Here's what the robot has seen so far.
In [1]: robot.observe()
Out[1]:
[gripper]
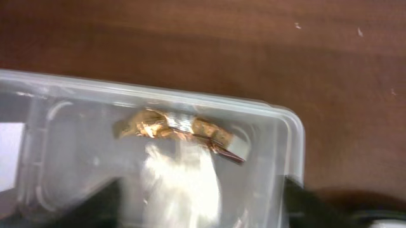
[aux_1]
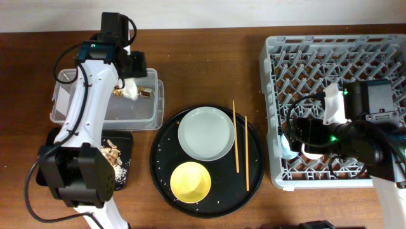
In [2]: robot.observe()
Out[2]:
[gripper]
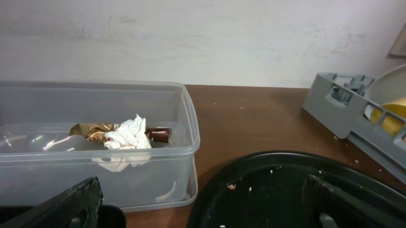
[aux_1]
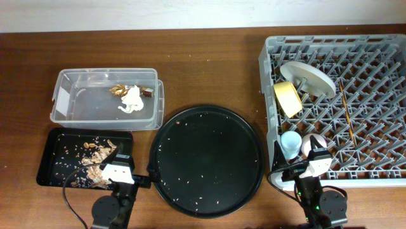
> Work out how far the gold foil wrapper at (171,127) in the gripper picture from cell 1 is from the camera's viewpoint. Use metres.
0.243
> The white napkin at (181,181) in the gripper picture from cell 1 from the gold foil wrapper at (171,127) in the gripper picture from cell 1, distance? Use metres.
0.074
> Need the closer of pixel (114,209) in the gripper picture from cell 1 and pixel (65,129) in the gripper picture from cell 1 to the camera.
pixel (114,209) in the gripper picture from cell 1
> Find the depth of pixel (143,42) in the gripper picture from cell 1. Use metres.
0.283
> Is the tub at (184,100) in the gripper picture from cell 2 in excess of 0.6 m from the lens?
no
